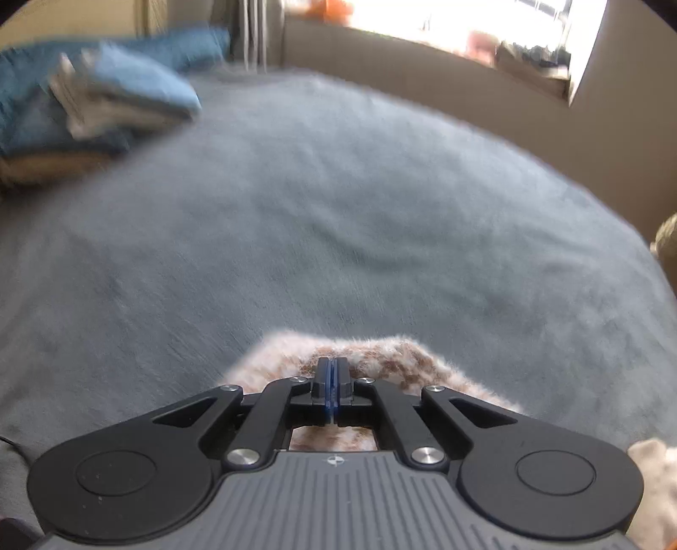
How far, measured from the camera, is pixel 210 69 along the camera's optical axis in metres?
0.768

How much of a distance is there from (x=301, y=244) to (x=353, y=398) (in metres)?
0.246

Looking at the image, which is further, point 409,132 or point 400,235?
point 409,132

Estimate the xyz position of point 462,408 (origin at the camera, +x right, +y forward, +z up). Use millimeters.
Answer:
(37, 81, -35)

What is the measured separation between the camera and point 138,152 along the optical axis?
425 millimetres

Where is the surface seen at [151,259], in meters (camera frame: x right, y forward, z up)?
(-0.193, 0.288, 0.028)

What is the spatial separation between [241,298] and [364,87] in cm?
138.0

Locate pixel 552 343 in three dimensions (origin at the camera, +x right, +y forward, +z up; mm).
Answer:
(238, 281, -62)

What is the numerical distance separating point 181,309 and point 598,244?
640mm

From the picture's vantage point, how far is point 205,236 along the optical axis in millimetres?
318

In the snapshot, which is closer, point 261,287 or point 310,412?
point 310,412

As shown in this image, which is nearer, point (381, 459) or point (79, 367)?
point (381, 459)

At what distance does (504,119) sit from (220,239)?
1.300 metres

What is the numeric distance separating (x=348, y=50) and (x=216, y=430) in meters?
1.591

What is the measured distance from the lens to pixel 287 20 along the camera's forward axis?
1.163m

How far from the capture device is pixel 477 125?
3.725 feet

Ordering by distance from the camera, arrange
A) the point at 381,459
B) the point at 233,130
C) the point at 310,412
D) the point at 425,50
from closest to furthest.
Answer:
the point at 381,459, the point at 310,412, the point at 233,130, the point at 425,50

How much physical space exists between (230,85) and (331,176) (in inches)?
20.10

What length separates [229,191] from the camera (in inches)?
14.54

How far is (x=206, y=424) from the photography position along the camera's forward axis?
0.219ft

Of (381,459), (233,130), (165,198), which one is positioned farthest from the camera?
(233,130)

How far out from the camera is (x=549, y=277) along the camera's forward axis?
344 millimetres

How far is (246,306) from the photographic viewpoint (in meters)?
0.271
